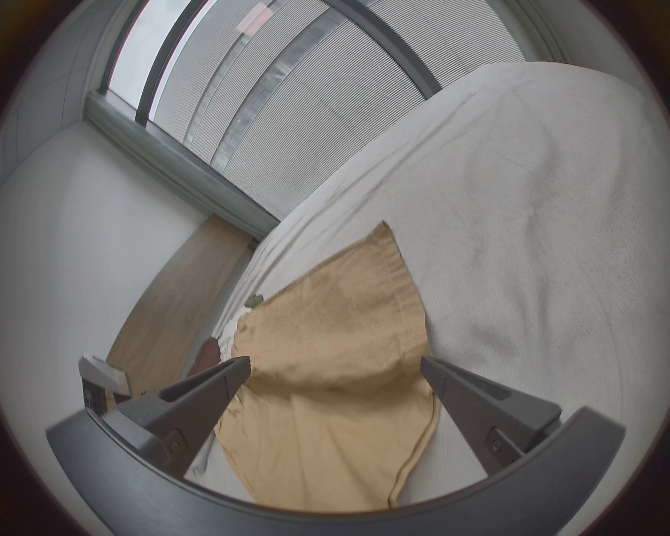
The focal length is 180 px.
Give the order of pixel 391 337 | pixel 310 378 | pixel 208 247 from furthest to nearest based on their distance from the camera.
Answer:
pixel 208 247, pixel 310 378, pixel 391 337

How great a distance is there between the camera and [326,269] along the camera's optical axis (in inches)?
13.41

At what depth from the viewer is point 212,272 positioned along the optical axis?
1.07 m

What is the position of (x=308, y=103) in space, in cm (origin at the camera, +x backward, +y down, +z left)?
(-79.5, -94.6, 15.1)

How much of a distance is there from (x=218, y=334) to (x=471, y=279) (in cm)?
103.9

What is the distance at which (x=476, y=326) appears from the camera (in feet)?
0.38

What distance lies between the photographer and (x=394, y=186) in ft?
1.12

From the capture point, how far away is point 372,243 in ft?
0.92

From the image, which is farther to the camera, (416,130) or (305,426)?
(416,130)

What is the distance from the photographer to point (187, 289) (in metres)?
0.91

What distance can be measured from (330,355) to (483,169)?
1.009ft

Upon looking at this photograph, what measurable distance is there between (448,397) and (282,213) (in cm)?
144.2

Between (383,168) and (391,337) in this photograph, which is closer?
(391,337)

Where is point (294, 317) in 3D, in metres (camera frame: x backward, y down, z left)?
(-0.331, 0.091, 0.077)

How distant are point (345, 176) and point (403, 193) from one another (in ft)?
1.53

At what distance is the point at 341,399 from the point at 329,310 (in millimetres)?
124

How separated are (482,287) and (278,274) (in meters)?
0.54

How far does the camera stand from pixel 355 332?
0.19 m

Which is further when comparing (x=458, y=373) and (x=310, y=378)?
(x=310, y=378)

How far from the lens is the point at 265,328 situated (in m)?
0.39

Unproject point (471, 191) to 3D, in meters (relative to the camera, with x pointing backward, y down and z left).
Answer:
(-0.186, -0.100, -0.175)

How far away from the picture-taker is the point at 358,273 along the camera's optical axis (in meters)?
0.26

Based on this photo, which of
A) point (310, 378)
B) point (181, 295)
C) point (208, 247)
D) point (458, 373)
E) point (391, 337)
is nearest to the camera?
point (458, 373)
